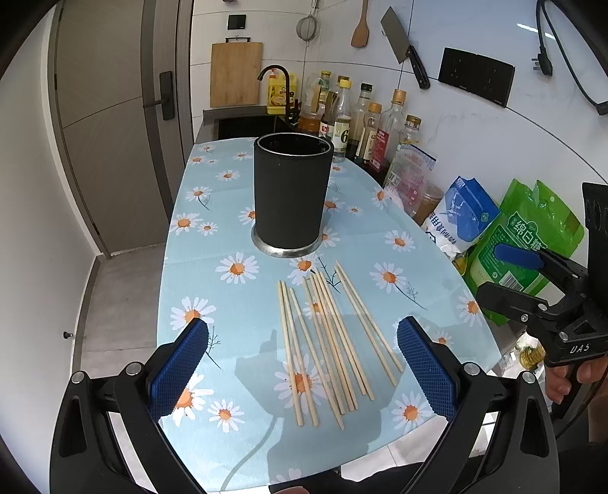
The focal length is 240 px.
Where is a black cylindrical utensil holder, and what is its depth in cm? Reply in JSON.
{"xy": [292, 165], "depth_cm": 26.1}
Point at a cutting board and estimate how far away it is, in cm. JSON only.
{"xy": [235, 62], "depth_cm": 83.2}
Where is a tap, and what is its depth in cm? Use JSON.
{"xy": [288, 103], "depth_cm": 97.8}
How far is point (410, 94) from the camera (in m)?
0.432
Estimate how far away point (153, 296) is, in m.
1.228
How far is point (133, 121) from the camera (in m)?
0.859
